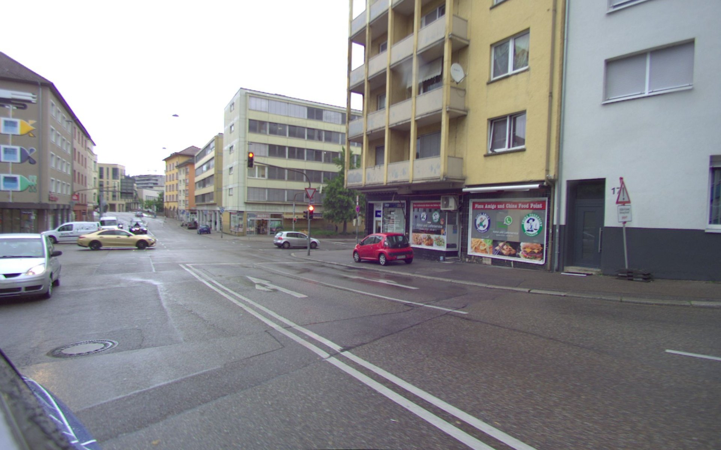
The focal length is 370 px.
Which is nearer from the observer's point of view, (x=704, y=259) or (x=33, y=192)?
(x=704, y=259)

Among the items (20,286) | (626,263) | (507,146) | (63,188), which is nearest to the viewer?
(20,286)

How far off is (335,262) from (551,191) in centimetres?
1090

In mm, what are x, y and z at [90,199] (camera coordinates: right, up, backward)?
(-52798, 4717, -74902)

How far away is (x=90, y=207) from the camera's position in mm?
73685

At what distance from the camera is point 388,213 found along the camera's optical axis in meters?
22.6

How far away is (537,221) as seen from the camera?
45.9 feet

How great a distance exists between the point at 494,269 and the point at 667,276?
5216mm

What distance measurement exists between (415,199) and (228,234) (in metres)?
42.5

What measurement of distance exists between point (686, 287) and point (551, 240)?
4.27 metres

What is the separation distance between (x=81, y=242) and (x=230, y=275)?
17.6 metres

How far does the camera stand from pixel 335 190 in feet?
165

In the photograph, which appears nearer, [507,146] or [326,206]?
[507,146]

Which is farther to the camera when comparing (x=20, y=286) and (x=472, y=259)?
(x=472, y=259)

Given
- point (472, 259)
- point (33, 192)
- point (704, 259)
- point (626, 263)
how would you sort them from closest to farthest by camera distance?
1. point (704, 259)
2. point (626, 263)
3. point (472, 259)
4. point (33, 192)

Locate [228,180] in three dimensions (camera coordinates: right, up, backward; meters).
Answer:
(-18.96, 6.25, -56.08)

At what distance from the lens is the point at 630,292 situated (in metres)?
9.27

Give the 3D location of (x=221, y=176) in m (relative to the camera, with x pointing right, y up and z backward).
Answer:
(-22.96, 7.98, -64.44)

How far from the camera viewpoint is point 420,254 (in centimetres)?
1936

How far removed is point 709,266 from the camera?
10140mm

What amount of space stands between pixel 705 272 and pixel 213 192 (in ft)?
211

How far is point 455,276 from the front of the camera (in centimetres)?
1310

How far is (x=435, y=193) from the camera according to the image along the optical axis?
60.6 ft
